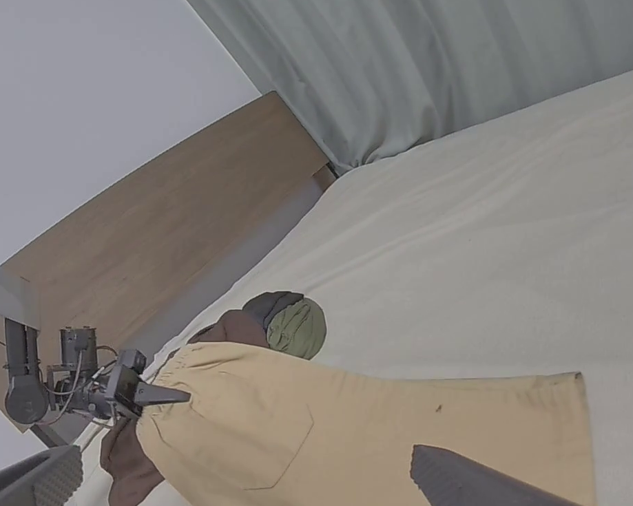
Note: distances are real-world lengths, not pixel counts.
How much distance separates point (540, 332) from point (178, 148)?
115.0cm

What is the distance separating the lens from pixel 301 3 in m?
1.18

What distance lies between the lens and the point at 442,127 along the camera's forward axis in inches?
48.52

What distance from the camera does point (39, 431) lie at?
705 millimetres

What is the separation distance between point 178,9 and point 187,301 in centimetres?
124.5

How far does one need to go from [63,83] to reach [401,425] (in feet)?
4.40

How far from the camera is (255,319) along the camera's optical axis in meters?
0.68

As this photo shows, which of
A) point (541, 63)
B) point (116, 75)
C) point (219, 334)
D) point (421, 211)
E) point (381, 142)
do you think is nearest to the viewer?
point (219, 334)

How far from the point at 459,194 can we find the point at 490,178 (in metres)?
0.07

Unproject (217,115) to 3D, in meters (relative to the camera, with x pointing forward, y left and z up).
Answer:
(1.325, 0.376, 0.549)

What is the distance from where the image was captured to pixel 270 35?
1320 mm

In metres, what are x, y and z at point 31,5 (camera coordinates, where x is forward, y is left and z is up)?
(0.885, 0.987, 0.946)

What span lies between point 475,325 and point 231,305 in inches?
26.14

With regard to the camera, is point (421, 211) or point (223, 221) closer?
point (421, 211)

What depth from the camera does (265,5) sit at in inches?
48.03

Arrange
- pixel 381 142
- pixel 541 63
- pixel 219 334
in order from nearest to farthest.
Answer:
pixel 219 334 → pixel 541 63 → pixel 381 142

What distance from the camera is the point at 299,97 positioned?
1446 millimetres

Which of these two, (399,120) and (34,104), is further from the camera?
(399,120)

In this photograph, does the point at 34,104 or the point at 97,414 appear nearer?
the point at 97,414

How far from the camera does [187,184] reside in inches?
44.87

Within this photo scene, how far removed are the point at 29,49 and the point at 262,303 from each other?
119.2cm

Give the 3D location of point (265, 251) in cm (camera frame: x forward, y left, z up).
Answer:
(130.4, 18.6, 0.5)

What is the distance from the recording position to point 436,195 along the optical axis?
82.4 cm
